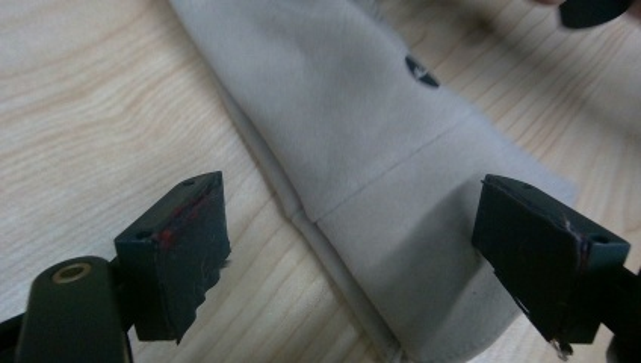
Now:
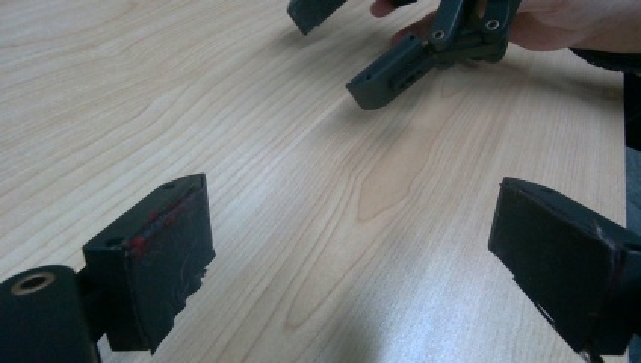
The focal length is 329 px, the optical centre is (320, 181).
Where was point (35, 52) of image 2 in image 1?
out of view
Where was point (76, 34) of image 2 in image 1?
[58, 62]
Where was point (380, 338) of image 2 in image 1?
out of view
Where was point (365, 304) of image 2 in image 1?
out of view
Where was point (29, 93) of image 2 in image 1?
out of view
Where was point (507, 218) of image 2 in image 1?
on the gripper
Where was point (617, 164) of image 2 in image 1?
out of view
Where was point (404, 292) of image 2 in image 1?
out of view
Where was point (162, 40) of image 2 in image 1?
[194, 80]
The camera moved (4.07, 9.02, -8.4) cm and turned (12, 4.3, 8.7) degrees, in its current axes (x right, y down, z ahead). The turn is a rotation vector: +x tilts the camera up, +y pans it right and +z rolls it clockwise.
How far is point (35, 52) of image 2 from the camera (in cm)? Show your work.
Match in image 1: out of view, so can't triangulate
Depth ≈ 19.0 cm
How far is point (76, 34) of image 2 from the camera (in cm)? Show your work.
Match in image 1: (58, 62)
Lens distortion: small
Without the rotation = (58, 62) rotated by (-12, -4.3, -8.7) degrees = (17, 173)
Disparity in y = 173 - 34 = 139 px
Pixels from centre = 173 - 181 = -8 px
Depth = (focal length * move down - pixels from centre * move ahead) / disparity = (329 * 9.02 - (-8) * (-8.4)) / 139 = (2967.58 - 67.2) / 139 = 2900.38 / 139 = 20.9 cm
